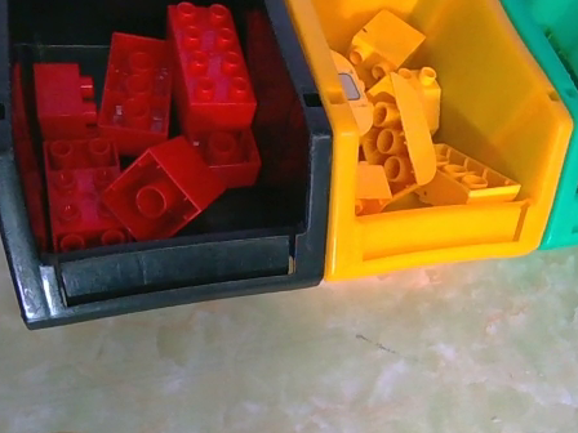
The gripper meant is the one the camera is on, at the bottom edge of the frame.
Prompt: In its own camera frame, must the tool tip rise or drop to point straight at the smooth orange bin at (505, 116)?
Response: up

Prompt: Tell me whether the smooth orange bin at (505, 116) sits left of the fingers.
Response: no

Prompt: After going 34cm forward, am I still short of the smooth orange bin at (505, 116)?
Response: no

Prompt: Depth to the black plastic bin at (49, 12), please. [cm] Roughly is fine.
Response: 26cm

Prompt: In this wrist-cam shot, is the black plastic bin at (49, 12) on the left or the right side of the fingers?
Response: left

